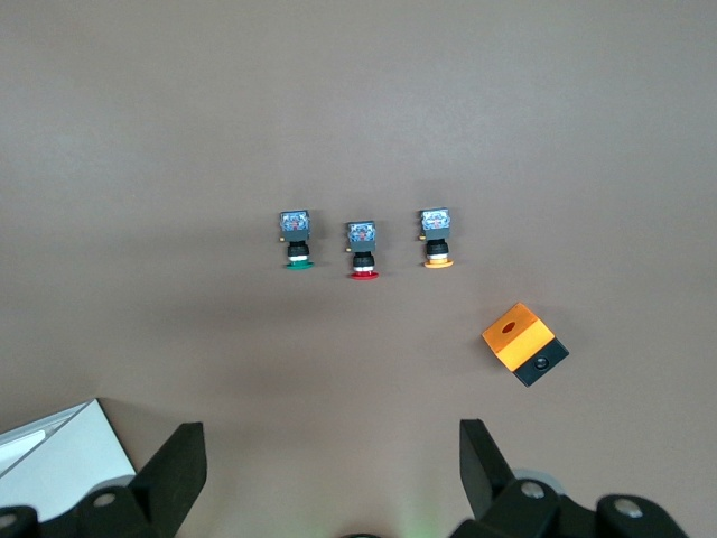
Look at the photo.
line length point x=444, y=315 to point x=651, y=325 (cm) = 30.1
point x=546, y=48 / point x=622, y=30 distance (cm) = 9.4
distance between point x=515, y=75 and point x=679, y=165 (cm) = 25.1
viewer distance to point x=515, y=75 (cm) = 54.8
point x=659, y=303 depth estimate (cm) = 61.4
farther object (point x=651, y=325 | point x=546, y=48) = point x=651, y=325
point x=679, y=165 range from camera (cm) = 56.9
